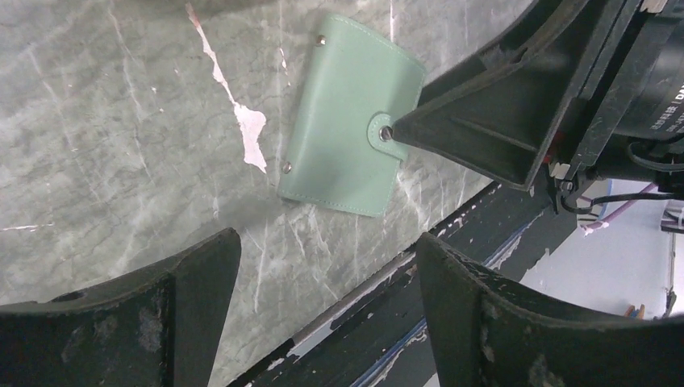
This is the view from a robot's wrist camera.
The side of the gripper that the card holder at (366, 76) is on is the right.
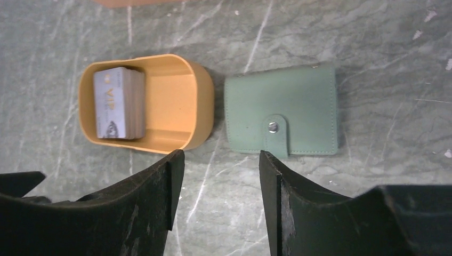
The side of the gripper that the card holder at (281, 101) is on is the right.
